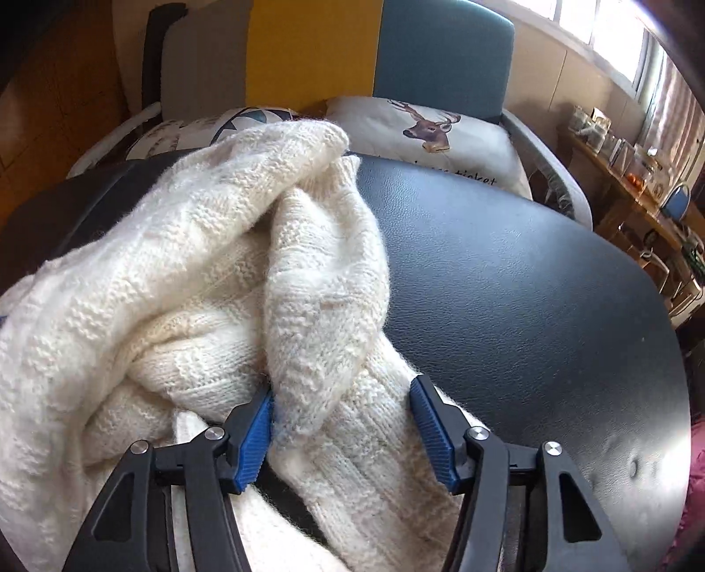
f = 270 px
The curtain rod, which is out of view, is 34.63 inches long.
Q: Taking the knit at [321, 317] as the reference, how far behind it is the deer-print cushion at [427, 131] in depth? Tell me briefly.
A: It's 14 in deeper.
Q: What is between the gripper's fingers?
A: Part of a cream knitted garment is between the gripper's fingers.
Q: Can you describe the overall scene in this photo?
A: A two-fingered gripper is over a rumpled cream knit on a black, leather-like padded seat. Behind it is a chair with a grey, yellow and blue backrest and printed cushions. A cluttered wooden table stands near a bright window on the right.
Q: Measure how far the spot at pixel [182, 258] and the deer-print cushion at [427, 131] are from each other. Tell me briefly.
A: Estimated: 22 in.
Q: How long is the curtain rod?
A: 34.63 inches
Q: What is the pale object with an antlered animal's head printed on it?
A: A cushion
